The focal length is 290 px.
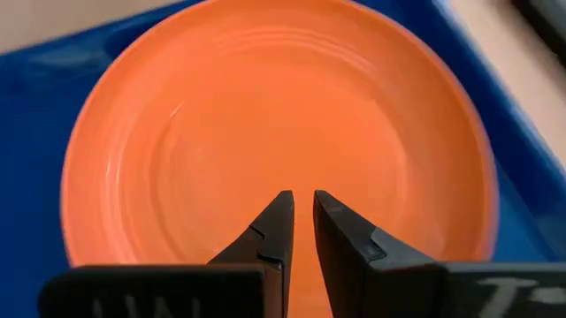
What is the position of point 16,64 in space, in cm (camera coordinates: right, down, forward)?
(-19.0, -6.7, 20.6)

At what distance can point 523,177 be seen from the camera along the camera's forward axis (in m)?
0.195

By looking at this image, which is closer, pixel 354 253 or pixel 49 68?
pixel 354 253

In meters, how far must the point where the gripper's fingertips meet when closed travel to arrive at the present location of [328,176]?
0.090

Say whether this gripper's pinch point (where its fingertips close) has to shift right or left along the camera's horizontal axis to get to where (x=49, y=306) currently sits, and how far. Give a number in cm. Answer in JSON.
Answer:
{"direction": "left", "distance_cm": 3.9}

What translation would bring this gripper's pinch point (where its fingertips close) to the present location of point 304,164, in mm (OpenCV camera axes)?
(5, -14, 90)

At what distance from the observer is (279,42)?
209mm

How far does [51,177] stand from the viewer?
0.676 feet

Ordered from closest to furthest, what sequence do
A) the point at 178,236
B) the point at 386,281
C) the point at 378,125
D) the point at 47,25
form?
the point at 386,281 < the point at 178,236 < the point at 378,125 < the point at 47,25

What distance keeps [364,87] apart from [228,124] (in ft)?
0.336

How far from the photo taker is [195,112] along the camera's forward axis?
0.653 ft

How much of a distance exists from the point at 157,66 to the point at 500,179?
0.248 metres

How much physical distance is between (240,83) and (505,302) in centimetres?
19.5

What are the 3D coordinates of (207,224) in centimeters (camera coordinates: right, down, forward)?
(-4.8, 4.3, 18.5)

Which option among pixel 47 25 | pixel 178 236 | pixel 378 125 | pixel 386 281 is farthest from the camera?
pixel 47 25

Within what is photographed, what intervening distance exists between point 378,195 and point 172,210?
5.32 inches

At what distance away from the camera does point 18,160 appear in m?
0.209

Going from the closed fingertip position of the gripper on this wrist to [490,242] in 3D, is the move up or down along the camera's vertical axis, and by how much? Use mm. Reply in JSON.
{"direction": "down", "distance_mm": 36}

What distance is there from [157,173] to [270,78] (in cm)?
10.2

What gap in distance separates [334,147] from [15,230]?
0.742ft

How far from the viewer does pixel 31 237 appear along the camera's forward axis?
0.640 feet

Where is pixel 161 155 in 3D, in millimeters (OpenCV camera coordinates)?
(-79, -2, 188)

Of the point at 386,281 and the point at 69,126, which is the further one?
the point at 69,126

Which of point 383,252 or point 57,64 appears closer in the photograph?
point 383,252

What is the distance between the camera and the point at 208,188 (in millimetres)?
191

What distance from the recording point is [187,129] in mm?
196

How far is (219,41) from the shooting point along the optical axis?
0.200 metres
